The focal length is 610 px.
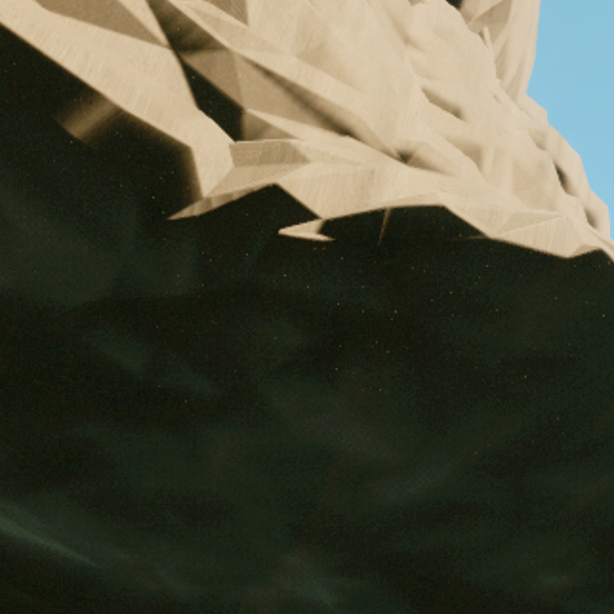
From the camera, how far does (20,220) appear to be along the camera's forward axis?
4.67 m

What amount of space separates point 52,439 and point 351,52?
4517mm

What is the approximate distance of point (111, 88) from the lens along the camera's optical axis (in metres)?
4.31

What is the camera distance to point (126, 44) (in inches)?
188

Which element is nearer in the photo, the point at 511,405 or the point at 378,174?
the point at 378,174

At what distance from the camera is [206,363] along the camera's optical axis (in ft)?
16.5

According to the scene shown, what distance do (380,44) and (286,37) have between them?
221cm

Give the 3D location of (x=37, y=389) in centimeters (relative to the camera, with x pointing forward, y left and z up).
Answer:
(509, 239, -73)

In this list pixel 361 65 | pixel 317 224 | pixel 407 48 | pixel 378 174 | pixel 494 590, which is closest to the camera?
pixel 317 224

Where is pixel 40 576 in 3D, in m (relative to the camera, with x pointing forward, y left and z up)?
(7.44, 3.58, -3.63)

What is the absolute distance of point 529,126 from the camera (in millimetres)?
10607

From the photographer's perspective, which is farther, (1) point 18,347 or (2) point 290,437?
(2) point 290,437

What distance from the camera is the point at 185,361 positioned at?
5016 mm

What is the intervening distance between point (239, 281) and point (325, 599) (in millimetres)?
5330

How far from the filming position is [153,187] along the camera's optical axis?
4544 mm

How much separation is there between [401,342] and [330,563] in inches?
139

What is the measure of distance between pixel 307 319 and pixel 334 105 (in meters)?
2.13

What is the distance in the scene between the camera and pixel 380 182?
16.1 feet

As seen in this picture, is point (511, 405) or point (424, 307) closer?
point (424, 307)

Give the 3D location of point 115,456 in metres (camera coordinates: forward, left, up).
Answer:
(5.64, 1.88, -1.47)

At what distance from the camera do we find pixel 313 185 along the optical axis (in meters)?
4.65

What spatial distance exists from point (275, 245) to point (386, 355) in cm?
118

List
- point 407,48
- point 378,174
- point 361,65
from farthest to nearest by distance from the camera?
point 407,48
point 361,65
point 378,174
